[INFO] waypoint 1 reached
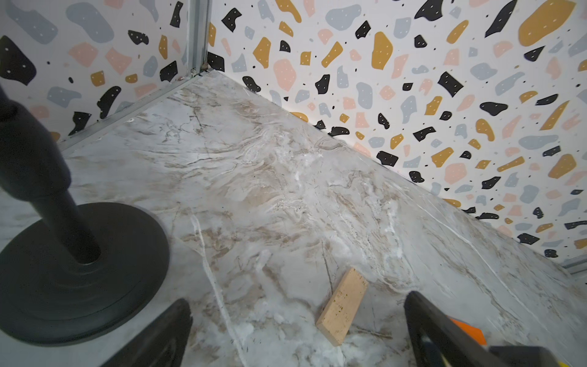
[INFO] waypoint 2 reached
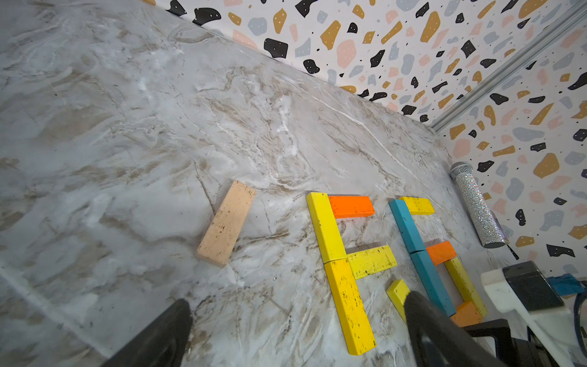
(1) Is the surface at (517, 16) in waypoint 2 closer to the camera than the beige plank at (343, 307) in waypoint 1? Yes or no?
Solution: No.
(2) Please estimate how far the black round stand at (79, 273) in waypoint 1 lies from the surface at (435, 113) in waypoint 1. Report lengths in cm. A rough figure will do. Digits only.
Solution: 62
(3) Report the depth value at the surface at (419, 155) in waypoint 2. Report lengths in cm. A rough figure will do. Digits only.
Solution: 56
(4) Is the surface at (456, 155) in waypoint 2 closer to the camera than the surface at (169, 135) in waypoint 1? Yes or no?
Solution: No.
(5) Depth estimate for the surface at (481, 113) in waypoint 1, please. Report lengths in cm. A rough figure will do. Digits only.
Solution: 44
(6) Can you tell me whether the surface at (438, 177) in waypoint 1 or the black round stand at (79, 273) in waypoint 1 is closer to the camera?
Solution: black round stand at (79, 273) in waypoint 1
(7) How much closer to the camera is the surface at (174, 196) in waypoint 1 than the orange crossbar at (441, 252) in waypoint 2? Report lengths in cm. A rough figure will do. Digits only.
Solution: 11
